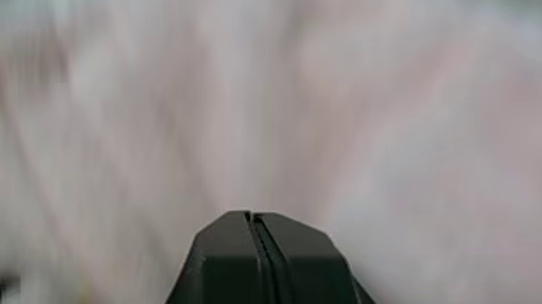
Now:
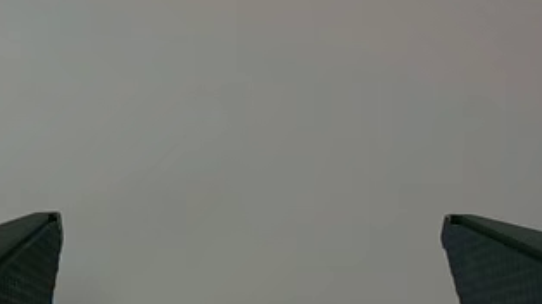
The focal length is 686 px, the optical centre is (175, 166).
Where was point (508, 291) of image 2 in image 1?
on the gripper
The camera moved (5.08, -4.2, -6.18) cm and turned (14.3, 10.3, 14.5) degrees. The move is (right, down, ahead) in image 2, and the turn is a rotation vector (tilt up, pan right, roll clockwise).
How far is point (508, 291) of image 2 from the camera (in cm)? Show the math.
Same point in image 1: it moves with the camera, so can't triangulate
Depth: about 8.4 cm
